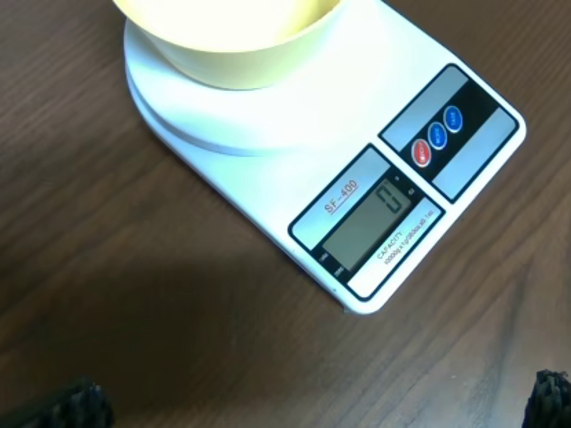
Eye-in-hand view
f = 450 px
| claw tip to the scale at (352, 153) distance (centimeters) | 16.7 |
